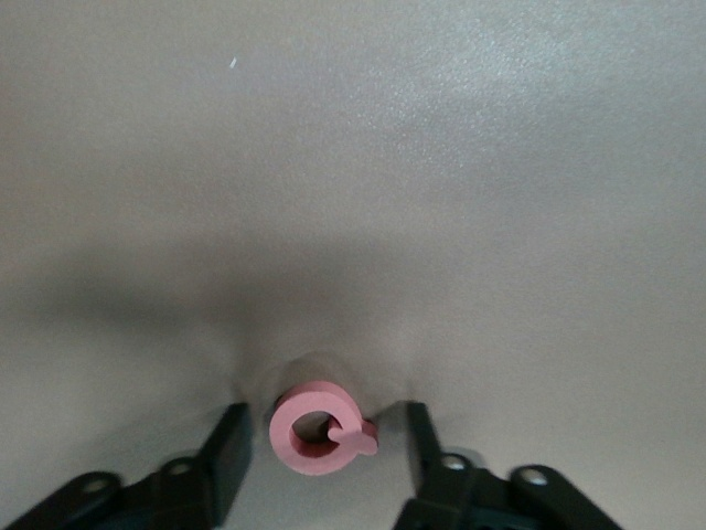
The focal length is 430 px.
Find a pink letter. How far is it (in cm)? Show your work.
Pixel: (281, 436)
Edges: (272, 448), (359, 409)
Apparent span = sqrt((359 - 272)^2 + (448 - 409)^2) = 95 px
Physical span ≈ 3.4 cm
Depth = focal length * physical span / apparent span = 430 * 3.4 / 95 = 15.4 cm
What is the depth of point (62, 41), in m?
0.131
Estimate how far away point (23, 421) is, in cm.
15.6
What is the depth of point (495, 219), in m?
0.144
